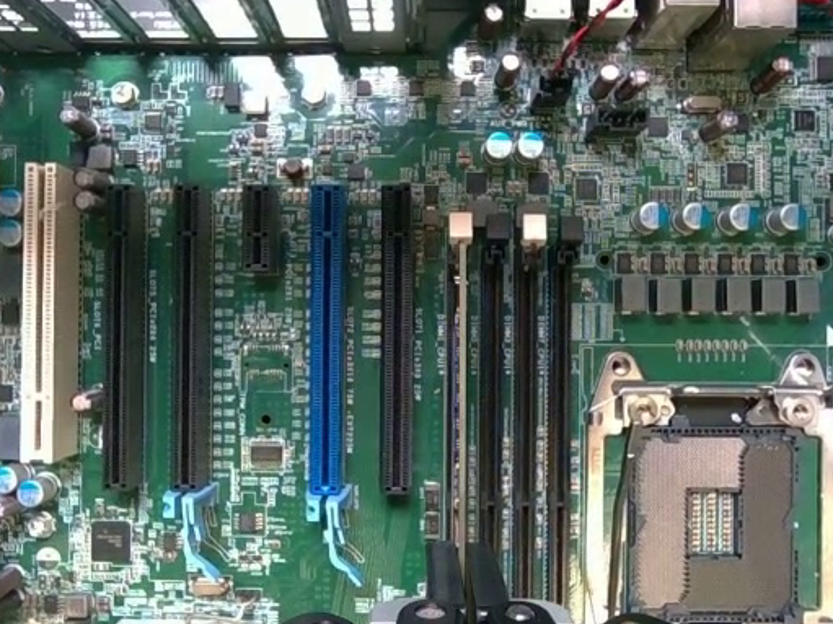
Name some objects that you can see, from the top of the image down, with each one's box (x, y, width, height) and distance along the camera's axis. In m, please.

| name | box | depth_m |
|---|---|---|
| silver capacitor | [588, 64, 35, 37] | 0.184 |
| silver capacitor | [613, 68, 37, 35] | 0.185 |
| silver capacitor | [59, 108, 40, 32] | 0.185 |
| silver capacitor | [698, 111, 40, 32] | 0.185 |
| white PCI slot | [20, 163, 60, 301] | 0.181 |
| black PCIe slot | [103, 184, 44, 306] | 0.190 |
| black PCIe slot | [380, 184, 34, 313] | 0.189 |
| blue PCIe slot | [308, 184, 39, 313] | 0.188 |
| black RAM slot | [241, 184, 41, 91] | 0.189 |
| black PCIe slot | [171, 186, 41, 303] | 0.189 |
| silver capacitor | [629, 200, 33, 35] | 0.188 |
| silver capacitor | [670, 202, 36, 34] | 0.187 |
| silver capacitor | [714, 204, 37, 32] | 0.187 |
| silver capacitor | [765, 204, 37, 32] | 0.187 |
| black PCIe slot | [476, 241, 31, 311] | 0.193 |
| black RAM slot | [546, 244, 31, 362] | 0.194 |
| black PCIe slot | [512, 249, 28, 349] | 0.193 |

